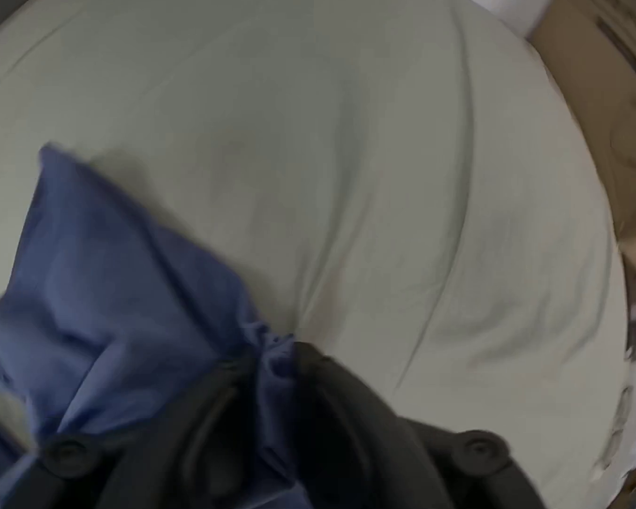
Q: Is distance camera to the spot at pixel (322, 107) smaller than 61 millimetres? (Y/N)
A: N
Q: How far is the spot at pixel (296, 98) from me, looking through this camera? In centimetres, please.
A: 14.1 centimetres
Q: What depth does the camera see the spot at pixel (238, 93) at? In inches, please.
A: 5.3 inches
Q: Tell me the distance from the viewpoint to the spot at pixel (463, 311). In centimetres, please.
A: 13.1 centimetres
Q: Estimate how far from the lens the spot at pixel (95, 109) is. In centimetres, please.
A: 11.1 centimetres
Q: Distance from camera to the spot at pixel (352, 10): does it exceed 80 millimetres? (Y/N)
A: Y
